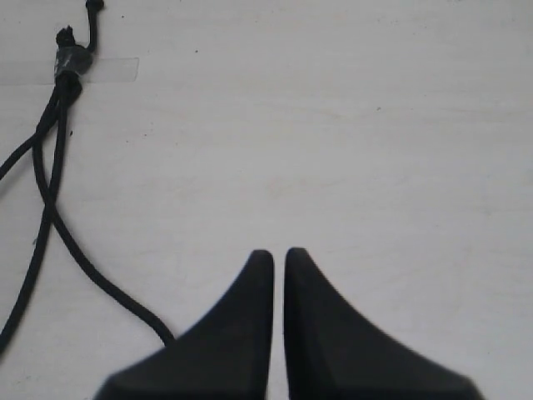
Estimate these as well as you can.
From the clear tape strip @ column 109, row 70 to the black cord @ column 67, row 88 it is 4.4 centimetres.
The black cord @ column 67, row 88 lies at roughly 37.1 centimetres from the camera.
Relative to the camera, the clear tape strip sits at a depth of 39.6 centimetres.
